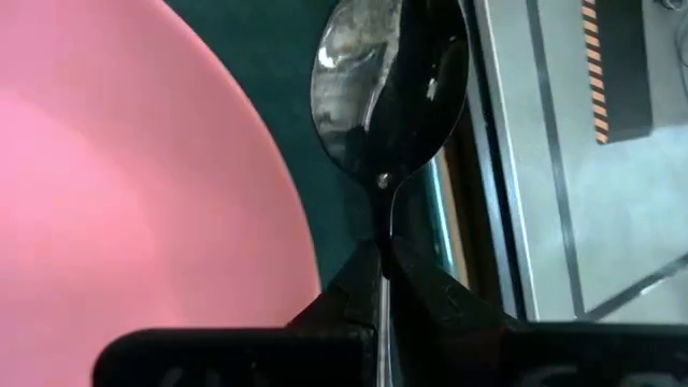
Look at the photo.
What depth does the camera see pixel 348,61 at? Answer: 0.099 m
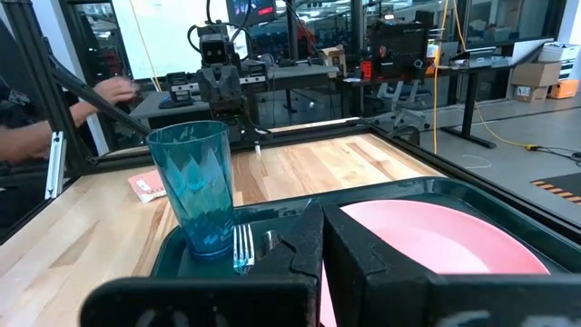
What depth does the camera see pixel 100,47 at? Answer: 3.244 m
